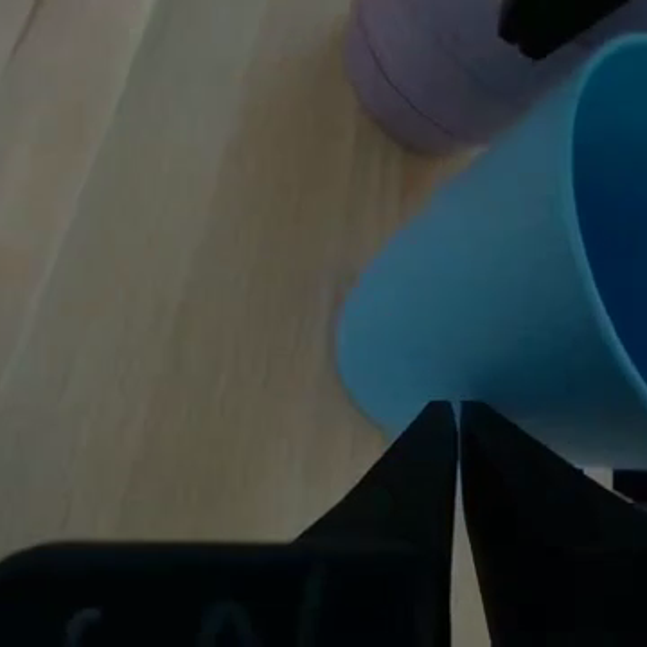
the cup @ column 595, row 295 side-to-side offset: 18 mm to the right
